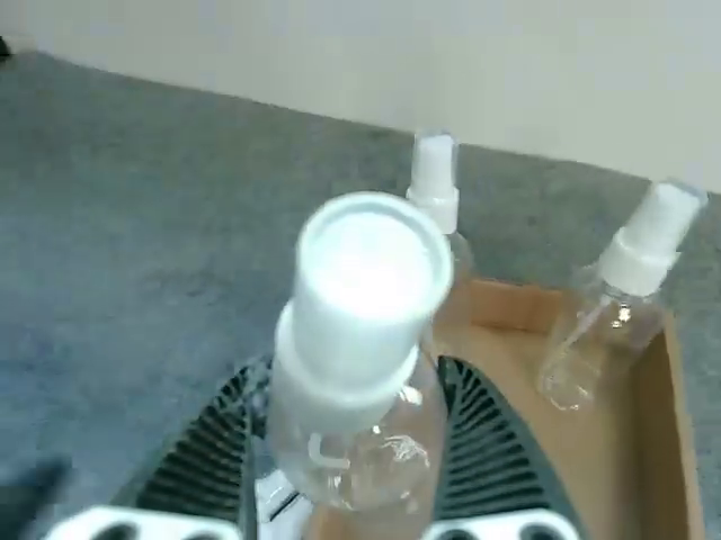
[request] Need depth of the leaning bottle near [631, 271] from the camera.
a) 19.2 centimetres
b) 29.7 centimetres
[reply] a
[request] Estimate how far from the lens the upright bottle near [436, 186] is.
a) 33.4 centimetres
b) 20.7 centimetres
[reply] b
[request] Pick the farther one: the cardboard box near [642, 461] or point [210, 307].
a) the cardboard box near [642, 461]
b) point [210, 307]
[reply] b
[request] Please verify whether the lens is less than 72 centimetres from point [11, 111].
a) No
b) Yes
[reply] b
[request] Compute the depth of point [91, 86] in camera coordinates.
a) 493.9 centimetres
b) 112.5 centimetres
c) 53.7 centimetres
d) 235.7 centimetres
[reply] c
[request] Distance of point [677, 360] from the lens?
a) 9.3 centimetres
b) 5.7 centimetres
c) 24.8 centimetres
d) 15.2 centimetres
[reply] c
